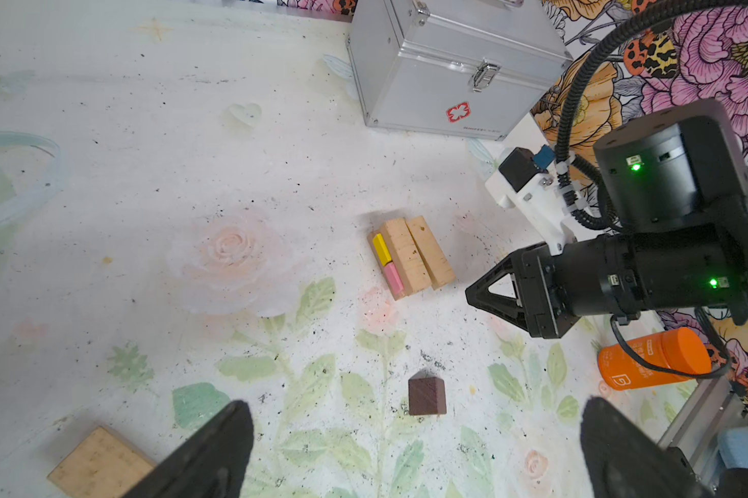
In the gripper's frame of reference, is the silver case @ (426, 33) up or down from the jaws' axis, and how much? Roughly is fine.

Up: 9 centimetres.

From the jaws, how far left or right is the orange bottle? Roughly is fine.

Right: 29 centimetres.

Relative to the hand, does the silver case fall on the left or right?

Right.

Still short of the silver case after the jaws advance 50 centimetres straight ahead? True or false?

False.

